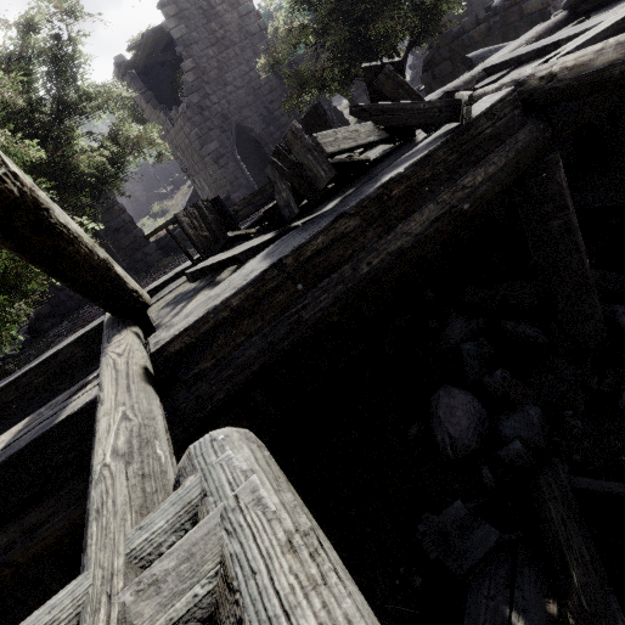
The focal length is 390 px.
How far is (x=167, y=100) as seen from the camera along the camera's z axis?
21.7 m

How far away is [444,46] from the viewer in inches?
530

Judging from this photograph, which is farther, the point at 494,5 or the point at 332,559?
the point at 494,5

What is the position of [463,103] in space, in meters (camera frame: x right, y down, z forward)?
(1.41, -1.95, 3.65)

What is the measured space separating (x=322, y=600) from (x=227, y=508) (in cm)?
43

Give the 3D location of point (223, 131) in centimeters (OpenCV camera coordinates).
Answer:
(-430, -868, 1824)

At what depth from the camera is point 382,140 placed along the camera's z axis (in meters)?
3.77

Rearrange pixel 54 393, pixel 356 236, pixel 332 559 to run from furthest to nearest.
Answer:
pixel 54 393
pixel 356 236
pixel 332 559

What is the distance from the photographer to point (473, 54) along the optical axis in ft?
30.0

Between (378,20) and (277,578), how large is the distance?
1486 cm

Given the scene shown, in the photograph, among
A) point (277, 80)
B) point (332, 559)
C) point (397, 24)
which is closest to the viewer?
point (332, 559)

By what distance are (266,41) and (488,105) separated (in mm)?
18854

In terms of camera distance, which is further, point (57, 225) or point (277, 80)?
point (277, 80)

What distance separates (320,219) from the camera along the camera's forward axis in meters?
3.40

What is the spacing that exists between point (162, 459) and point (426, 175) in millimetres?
3173

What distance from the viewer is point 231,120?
18.4 meters

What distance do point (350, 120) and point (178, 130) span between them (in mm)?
21796

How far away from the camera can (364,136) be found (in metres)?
3.57

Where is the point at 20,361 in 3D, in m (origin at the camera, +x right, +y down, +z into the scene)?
(-10.36, 1.72, 13.36)

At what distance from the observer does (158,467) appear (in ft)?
5.82

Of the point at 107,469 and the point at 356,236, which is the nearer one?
the point at 107,469

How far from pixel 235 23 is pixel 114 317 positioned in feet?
62.8

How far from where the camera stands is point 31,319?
51.3 feet
